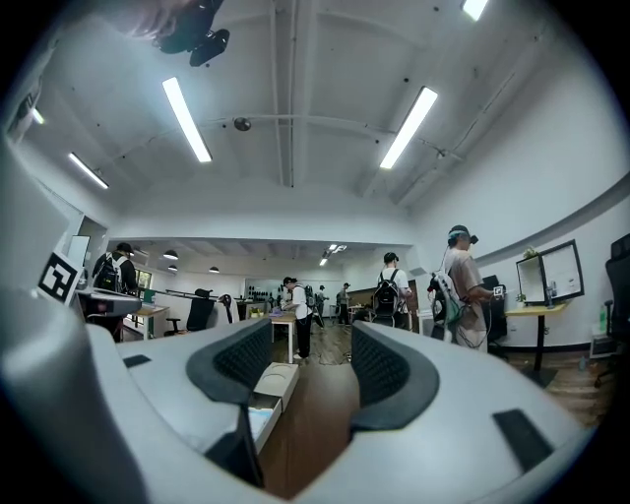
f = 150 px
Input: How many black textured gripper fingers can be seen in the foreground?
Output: There are two.
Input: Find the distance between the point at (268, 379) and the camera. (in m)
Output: ~0.40 metres
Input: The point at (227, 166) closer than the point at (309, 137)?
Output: no
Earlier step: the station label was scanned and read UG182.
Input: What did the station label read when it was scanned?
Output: It read UG182.
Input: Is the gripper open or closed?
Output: The gripper is open.
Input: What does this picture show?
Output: A fisheye view past a gripper's pale body and black textured fingers shows a white-walled workspace where several people, some wearing backpacks and caps, stand among desks and chairs.
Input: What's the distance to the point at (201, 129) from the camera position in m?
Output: ~1.74 metres
